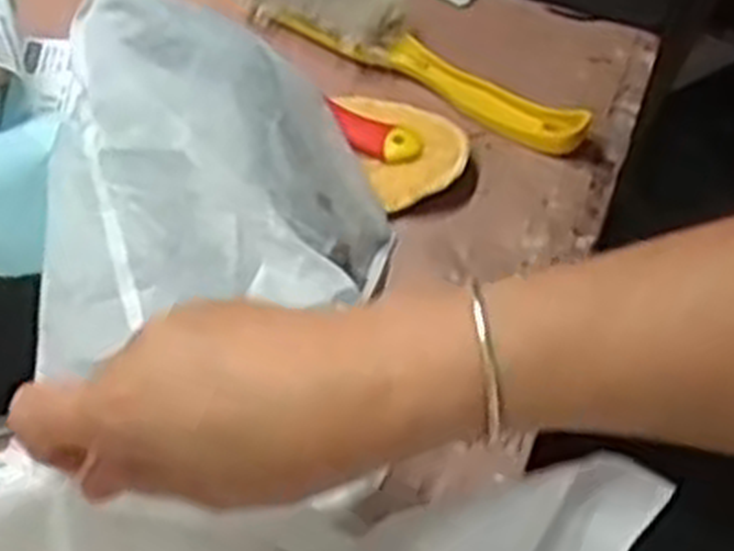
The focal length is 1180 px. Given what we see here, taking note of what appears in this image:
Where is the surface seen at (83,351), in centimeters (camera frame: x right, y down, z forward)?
(-12.7, 3.4, 52.3)

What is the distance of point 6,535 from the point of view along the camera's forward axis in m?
0.418

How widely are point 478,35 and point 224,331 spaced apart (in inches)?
15.97

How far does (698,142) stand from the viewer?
3.487ft

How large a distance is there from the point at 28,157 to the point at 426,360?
31.3 cm

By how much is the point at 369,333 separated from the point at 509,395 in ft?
0.155

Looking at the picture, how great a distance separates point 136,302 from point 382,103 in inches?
8.72

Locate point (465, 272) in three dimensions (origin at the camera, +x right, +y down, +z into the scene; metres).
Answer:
(0.051, -0.001, 0.626)

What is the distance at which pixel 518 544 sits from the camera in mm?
380

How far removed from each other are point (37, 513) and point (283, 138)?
9.66 inches

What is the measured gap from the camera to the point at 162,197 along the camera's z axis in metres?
0.536

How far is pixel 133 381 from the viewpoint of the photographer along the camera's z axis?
359 mm

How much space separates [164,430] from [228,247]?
0.567ft

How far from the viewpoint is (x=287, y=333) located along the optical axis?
14.67 inches

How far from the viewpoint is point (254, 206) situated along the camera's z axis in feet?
1.733

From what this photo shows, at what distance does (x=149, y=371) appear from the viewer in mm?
360

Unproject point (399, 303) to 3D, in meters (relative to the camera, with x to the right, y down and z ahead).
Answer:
(0.010, 0.009, 0.378)

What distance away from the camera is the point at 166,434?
1.167 ft
